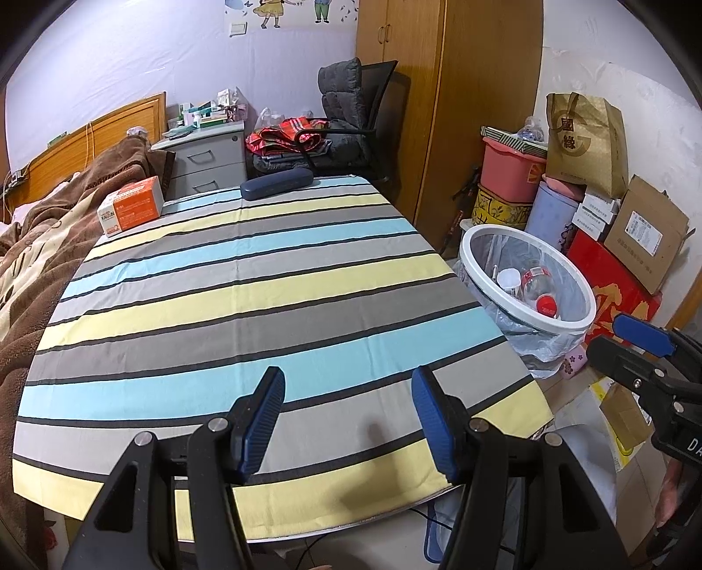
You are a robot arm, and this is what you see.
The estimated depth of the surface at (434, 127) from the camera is 29 inches.
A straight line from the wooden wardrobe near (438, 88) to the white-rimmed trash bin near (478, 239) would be 25 inches long.
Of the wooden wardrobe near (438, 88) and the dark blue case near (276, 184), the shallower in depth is the dark blue case.
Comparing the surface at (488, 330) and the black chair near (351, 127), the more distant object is the black chair near (351, 127).
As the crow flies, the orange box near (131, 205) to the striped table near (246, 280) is 13 inches.
